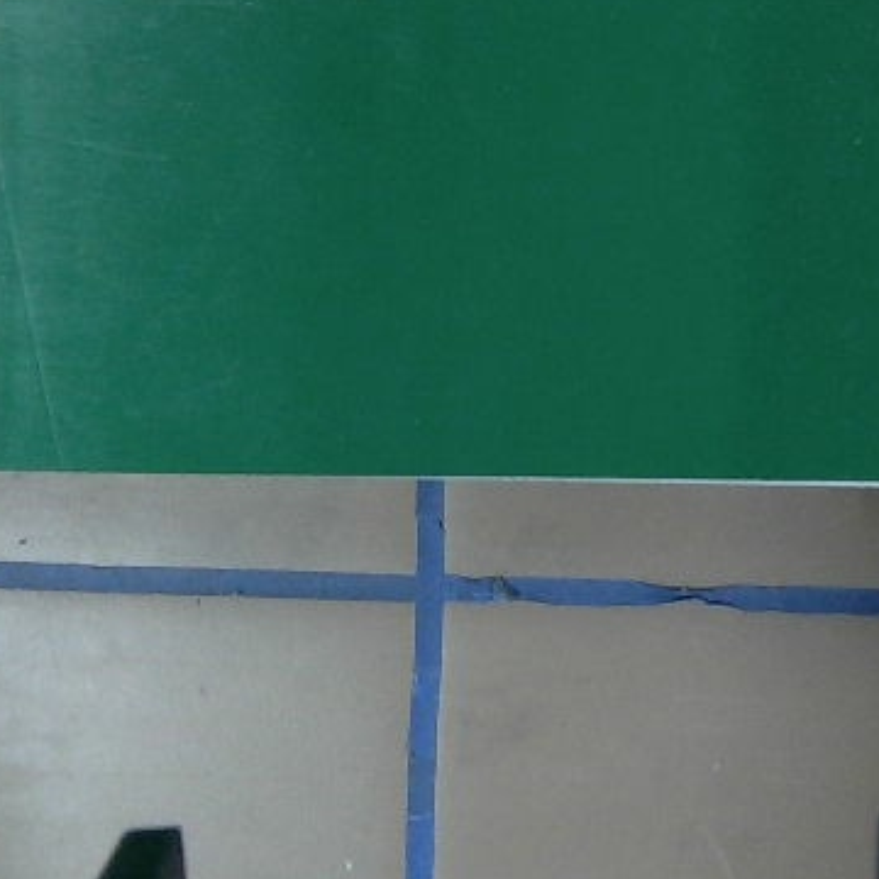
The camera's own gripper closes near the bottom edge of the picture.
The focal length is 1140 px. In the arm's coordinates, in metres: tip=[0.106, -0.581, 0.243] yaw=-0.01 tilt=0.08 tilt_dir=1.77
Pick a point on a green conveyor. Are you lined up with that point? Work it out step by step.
Green conveyor: pixel (621, 216)
Where the gripper would land: (488, 574)
Error right in the image ≈ 0.039 m
Error up in the image ≈ 0.115 m
Image right, in the arm's axes = (cos(yaw), sin(yaw)) = (cos(-0.01), sin(-0.01)) = (1.000, -0.010)
Image up, in the arm's axes = (-sin(yaw), cos(yaw)) = (0.010, 1.000)
Move = error right * image right + error up * image up = 0.039 * (1.000, -0.010) + 0.115 * (0.010, 1.000) = (0.040, 0.115) m
Target = tip + move = (0.106, -0.581) + (0.040, 0.115) = (0.146, -0.466) m
Distance to move = sqrt(0.040^2 + 0.115^2) = 0.122 m
Lined up (within 0.02 m)? 0.122 >= 0.02, so no
